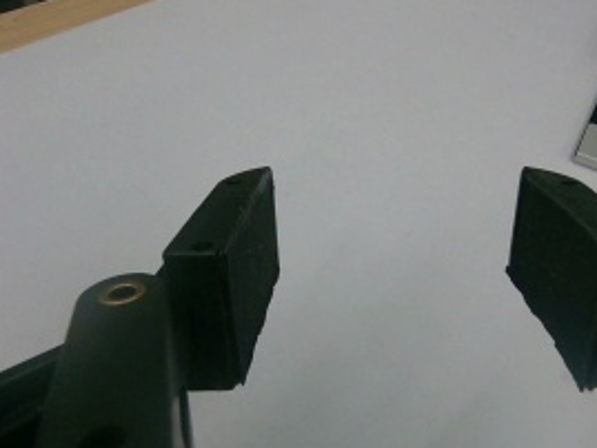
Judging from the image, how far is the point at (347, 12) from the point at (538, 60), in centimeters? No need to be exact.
14 cm
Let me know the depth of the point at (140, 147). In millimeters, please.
274 mm
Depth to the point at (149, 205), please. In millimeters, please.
245 mm
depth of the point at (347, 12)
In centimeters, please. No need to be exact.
36 cm
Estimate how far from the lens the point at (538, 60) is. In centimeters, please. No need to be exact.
31 cm
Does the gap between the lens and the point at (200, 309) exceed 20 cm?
no
